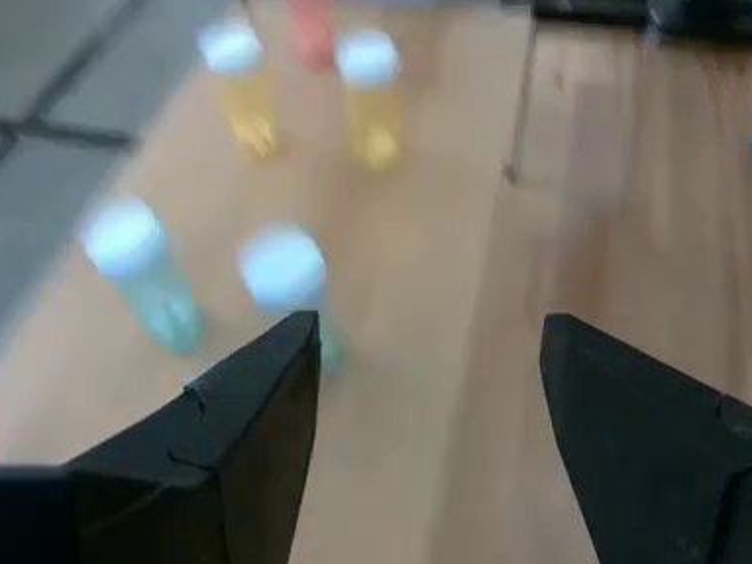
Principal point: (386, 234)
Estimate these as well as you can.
Operator: Give three numbers, x, y, z, in centimetres: the position of the yellow bottle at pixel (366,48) relative to the camera, with axes x right, y up, z backward.
Robot: (-0.8, 8.2, -28.1)
